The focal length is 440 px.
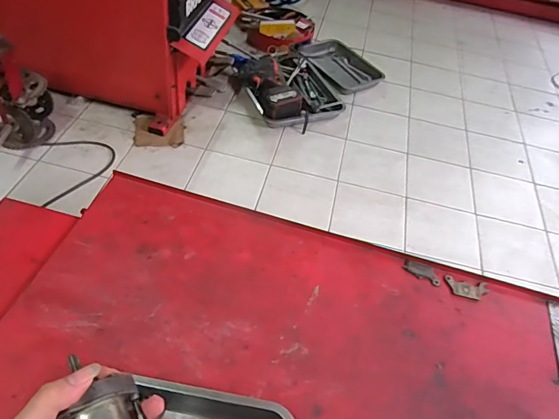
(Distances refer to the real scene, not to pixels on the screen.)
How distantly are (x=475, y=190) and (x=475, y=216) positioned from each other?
0.10 m

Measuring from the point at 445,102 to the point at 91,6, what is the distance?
1.17 meters

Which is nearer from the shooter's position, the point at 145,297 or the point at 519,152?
the point at 145,297

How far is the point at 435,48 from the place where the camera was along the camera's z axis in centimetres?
176.3

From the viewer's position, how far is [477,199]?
4.135 feet

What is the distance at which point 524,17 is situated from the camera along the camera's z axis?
2.07 metres

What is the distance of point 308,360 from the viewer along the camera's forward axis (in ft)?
2.35

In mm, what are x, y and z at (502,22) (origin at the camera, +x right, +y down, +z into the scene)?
(1018, -853, 2008)

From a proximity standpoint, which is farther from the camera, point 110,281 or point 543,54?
point 543,54

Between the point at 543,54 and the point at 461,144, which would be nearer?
the point at 461,144

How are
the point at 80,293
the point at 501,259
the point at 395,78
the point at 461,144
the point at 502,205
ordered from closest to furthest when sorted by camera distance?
the point at 80,293 → the point at 501,259 → the point at 502,205 → the point at 461,144 → the point at 395,78

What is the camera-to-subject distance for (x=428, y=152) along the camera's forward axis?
1.36 m

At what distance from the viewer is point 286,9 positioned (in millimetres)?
1730

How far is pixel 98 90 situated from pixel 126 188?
0.63 metres

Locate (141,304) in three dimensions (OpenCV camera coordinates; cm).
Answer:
(-23.1, 16.0, 73.7)

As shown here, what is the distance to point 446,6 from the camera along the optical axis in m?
2.07

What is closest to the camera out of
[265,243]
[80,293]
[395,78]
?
[80,293]

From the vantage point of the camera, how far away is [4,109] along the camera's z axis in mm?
1100

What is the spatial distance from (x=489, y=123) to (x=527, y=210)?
1.279 ft

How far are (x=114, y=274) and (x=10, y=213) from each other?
0.861 ft

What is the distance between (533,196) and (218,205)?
3.121ft

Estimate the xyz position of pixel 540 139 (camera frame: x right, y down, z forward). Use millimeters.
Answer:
(870, -235, 1468)

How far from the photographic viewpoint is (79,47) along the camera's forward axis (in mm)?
1275
